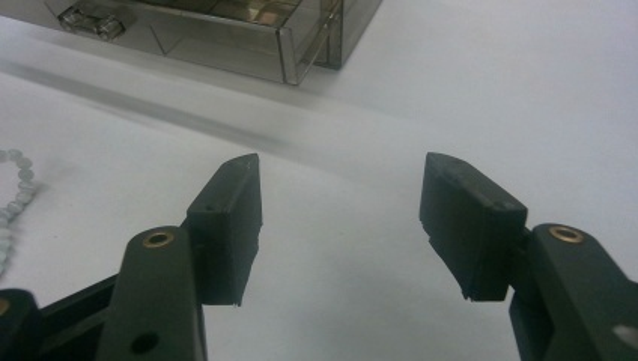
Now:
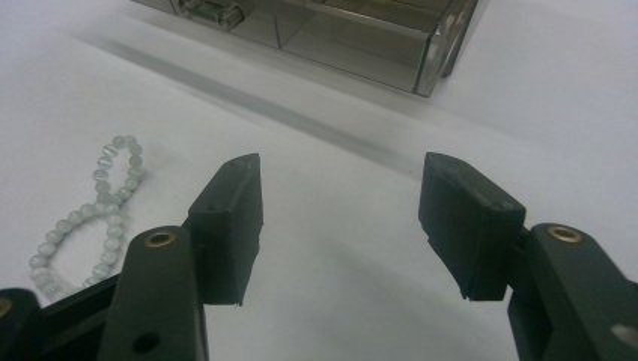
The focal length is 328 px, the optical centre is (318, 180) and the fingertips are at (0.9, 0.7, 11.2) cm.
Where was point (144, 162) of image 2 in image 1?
[37, 175]
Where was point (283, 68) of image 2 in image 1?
[186, 75]
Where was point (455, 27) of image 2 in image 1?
[329, 22]
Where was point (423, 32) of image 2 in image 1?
[269, 26]
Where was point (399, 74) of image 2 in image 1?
[274, 68]
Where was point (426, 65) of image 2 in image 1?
[284, 56]
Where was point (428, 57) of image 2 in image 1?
[283, 49]
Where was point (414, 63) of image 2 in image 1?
[275, 56]
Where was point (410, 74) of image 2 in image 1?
[276, 66]
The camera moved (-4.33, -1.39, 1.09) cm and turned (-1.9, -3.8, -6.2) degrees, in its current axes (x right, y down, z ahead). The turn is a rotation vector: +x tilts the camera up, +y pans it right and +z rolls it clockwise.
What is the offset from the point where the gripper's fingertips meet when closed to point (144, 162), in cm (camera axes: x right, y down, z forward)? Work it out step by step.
Match in image 1: (37, 175)
Lens distortion: small
Corrected for the turn = (37, 175) rotated by (1.9, 3.8, 6.2) degrees = (75, 137)
Parallax in x = 75 - 144 = -69 px
Pixels from centre = 75 - 318 = -243 px
Depth = (focal length * move right - pixels from centre * move ahead) / parallax = (328 * (-4.33) - (-243) * 1.09) / (-69) = (-1420.24 - (-264.87)) / (-69) = -1155.37 / (-69) = 16.7 cm
Right of the camera = (x - centre x) * depth / focal length = (144 - 318) * 16.7 / 328 = -8.9 cm
Down from the camera = (y - centre y) * depth / focal length = (162 - 180) * 16.7 / 328 = -0.9 cm
From the fingertips = (right, down, depth) - fingertips = (-8.9, -0.9, 16.7) - (0.9, 0.7, 11.2) = (-9.8, -1.6, 5.5) cm
Would the fingertips close on that exact spot? no
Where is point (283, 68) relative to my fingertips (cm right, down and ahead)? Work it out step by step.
Match in image 1: (186, 75)
Lens distortion: small
Corrected for the turn = (186, 75) rotated by (1.9, 3.8, 6.2) degrees = (222, 53)
Parallax in x = 222 - 283 = -61 px
Pixels from centre = 222 - 318 = -96 px
Depth = (focal length * move right - pixels from centre * move ahead) / parallax = (328 * (-4.33) - (-96) * 1.09) / (-61) = (-1420.24 - (-104.64)) / (-61) = -1315.6 / (-61) = 21.6 cm
Right of the camera = (x - centre x) * depth / focal length = (283 - 318) * 21.6 / 328 = -2.3 cm
Down from the camera = (y - centre y) * depth / focal length = (68 - 180) * 21.6 / 328 = -7.4 cm
From the fingertips = (right, down, depth) - fingertips = (-2.3, -7.4, 21.6) - (0.9, 0.7, 11.2) = (-3.2, -8.1, 10.4) cm
Would the fingertips close on that exact spot? no
